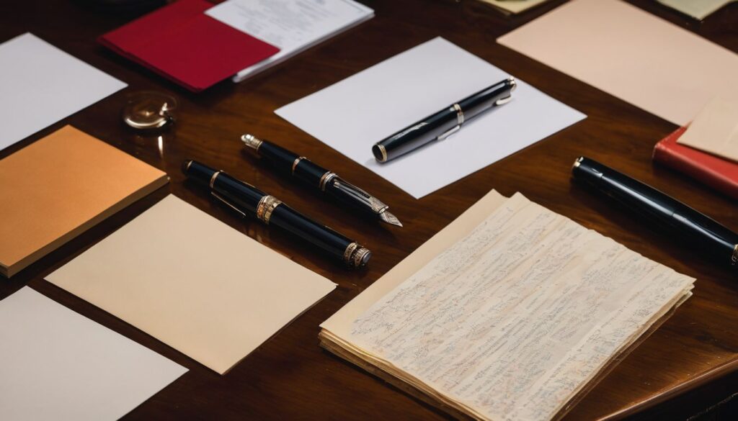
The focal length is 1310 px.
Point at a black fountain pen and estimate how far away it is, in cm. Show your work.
Location: (275, 212)
Edge pixels: (182, 163), (367, 261)
Span in pixels = sqrt((367 - 182)^2 + (261 - 163)^2) = 209 px
True span: about 13.6 cm
Depth = focal length * true span / span in pixels = 1310 * 13.6 / 209 = 85.2 cm
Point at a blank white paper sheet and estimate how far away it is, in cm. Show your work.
Location: (419, 99)
Edge pixels: (277, 113), (584, 115)
Span in pixels = sqrt((584 - 277)^2 + (115 - 113)^2) = 307 px
True span: about 22.8 cm
Depth = focal length * true span / span in pixels = 1310 * 22.8 / 307 = 97.3 cm
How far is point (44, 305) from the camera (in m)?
0.808
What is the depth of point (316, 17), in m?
1.077
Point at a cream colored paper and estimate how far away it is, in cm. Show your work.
Location: (192, 283)
Edge pixels: (49, 275), (310, 306)
Span in pixels = sqrt((310 - 49)^2 + (306 - 275)^2) = 263 px
True span: about 16.4 cm
Depth = focal length * true span / span in pixels = 1310 * 16.4 / 263 = 81.7 cm
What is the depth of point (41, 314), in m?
0.803
